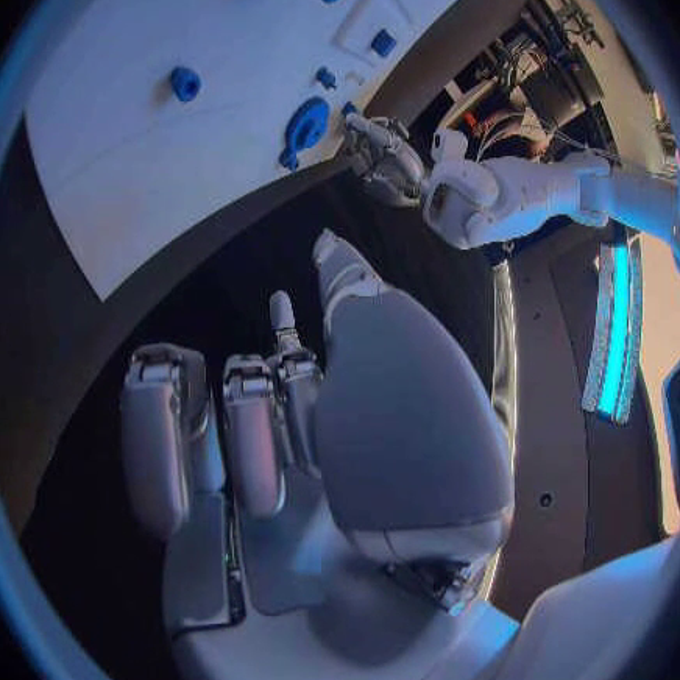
- How much distance separates the camera from point (312, 105), in inches?
= 6.6
- how far is it point (191, 245) to point (226, 134)
(in inches)
= 5.4
- Who's farther from the camera here, point (332, 130) or point (189, 191)?
= point (332, 130)
- Point (226, 134) vs point (212, 200), which is nearer the lens?
= point (226, 134)
